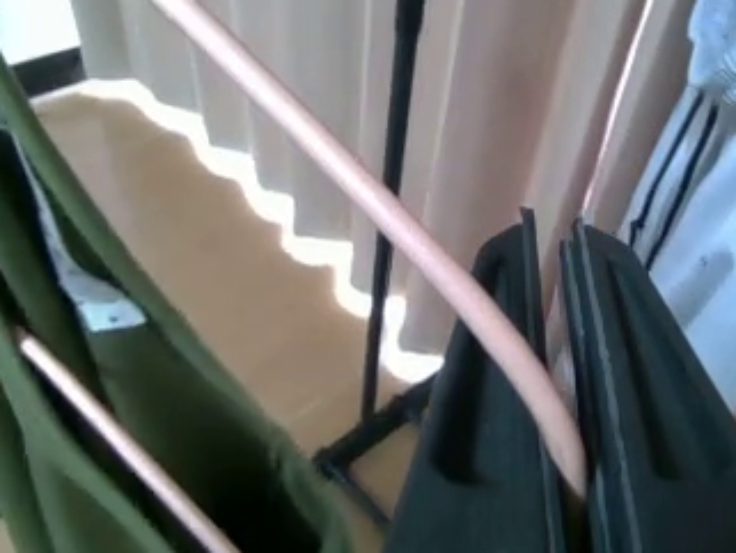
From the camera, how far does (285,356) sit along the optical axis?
1.324 meters

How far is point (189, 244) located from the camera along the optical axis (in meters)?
1.484

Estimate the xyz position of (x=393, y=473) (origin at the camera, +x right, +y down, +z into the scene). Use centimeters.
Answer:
(4.3, 30.8, 117.1)

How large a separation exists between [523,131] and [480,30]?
148 millimetres

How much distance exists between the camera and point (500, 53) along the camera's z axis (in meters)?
0.842

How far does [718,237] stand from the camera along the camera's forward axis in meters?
0.313

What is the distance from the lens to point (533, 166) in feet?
3.145

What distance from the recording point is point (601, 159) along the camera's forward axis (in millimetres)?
842

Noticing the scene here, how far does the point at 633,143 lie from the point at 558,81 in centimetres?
11.4

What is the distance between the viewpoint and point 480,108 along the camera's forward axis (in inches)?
36.20

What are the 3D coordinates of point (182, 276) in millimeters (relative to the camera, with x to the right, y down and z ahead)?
(-331, 0, 1440)

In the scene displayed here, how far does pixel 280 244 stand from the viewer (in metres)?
1.482

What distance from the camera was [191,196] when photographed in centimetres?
156.2

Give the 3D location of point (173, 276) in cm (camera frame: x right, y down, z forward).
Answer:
(-34.8, 0.0, 144.5)

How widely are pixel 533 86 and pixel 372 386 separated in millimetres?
572

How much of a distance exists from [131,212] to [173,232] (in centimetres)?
10.5
